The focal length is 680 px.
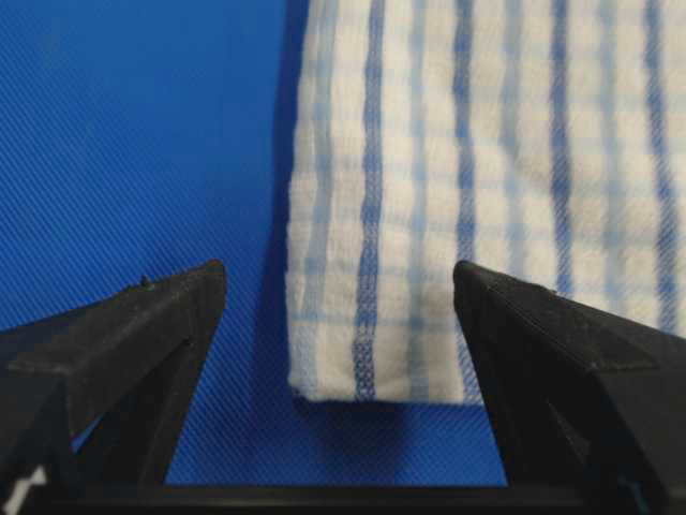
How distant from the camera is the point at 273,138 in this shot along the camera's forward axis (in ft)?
0.601

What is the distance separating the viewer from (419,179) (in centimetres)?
17.8

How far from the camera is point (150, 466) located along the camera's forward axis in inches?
4.90

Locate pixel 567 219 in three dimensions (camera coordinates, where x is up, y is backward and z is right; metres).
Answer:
(0.009, -0.182, 0.063)

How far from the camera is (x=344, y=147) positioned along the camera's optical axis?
0.571 feet

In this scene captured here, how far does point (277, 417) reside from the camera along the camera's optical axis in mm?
176

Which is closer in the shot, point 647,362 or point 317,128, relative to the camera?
point 647,362

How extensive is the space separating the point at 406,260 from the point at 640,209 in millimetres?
65

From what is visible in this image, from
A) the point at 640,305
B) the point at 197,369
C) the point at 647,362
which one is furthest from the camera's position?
the point at 640,305

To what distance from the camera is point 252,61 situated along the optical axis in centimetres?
18.6

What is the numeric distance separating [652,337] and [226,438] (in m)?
0.109

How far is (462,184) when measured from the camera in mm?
181

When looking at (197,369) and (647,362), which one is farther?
(197,369)

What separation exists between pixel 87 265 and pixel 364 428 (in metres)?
0.084

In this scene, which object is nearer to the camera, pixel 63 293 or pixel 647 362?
pixel 647 362

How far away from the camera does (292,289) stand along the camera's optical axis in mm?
173

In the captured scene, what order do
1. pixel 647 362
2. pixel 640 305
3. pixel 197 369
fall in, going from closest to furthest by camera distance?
pixel 647 362, pixel 197 369, pixel 640 305

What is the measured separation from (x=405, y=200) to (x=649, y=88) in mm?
76

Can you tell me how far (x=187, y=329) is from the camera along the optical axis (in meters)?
0.139

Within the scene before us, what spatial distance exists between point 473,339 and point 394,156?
0.054m

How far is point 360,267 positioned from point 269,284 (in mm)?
25

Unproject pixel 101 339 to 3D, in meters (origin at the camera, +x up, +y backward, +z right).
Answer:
(-0.013, -0.106, -0.036)

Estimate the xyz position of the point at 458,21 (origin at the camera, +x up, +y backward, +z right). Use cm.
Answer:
(6.3, -18.5, 3.4)
